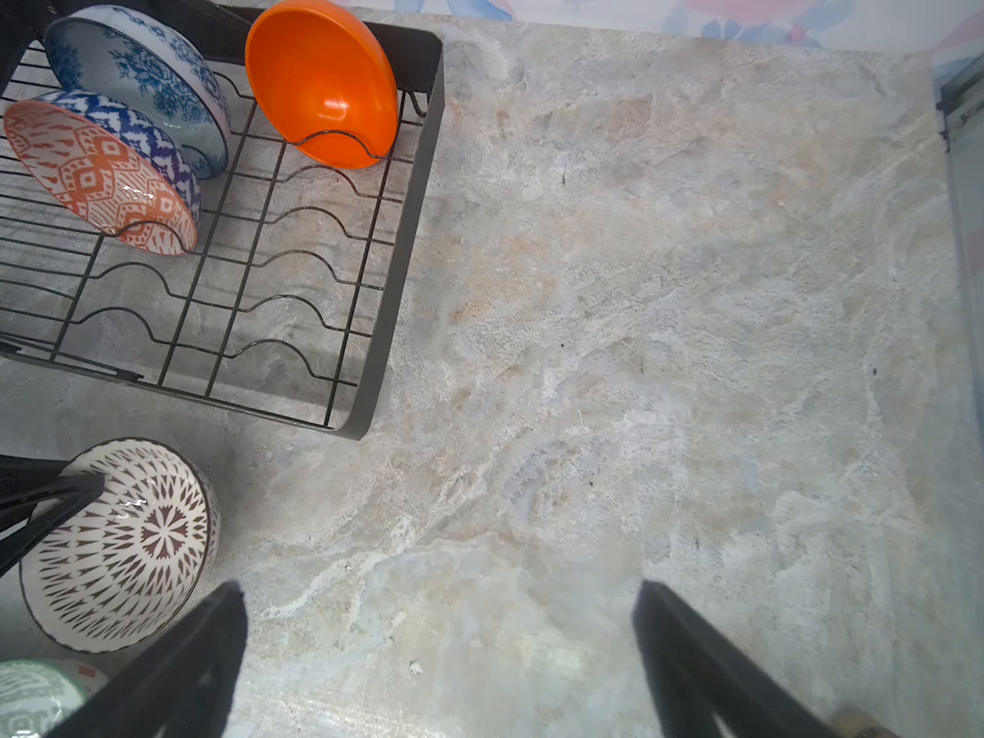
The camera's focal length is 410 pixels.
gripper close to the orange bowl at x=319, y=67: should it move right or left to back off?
right
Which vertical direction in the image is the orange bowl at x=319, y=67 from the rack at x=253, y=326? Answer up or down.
up
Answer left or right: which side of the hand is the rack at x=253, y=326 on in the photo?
left
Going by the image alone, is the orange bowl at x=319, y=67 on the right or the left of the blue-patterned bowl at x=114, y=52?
right
